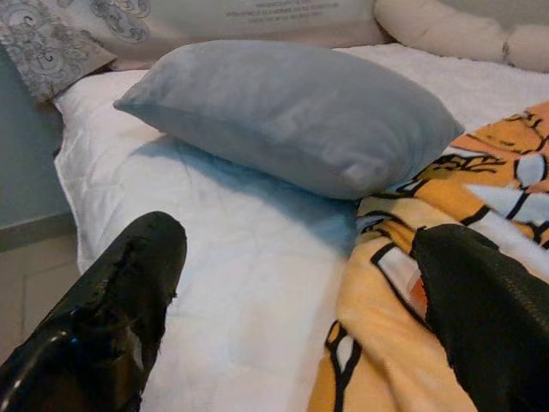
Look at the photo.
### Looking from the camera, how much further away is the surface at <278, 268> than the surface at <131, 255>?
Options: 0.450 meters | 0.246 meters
0.246 meters

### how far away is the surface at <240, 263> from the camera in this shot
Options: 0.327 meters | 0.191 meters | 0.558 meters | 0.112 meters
0.327 meters

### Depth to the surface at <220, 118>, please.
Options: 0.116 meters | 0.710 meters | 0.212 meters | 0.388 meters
0.388 meters

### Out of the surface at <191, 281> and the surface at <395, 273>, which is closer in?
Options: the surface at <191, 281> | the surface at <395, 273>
the surface at <395, 273>

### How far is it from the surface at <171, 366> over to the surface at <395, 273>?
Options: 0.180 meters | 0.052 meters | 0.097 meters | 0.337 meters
0.180 meters

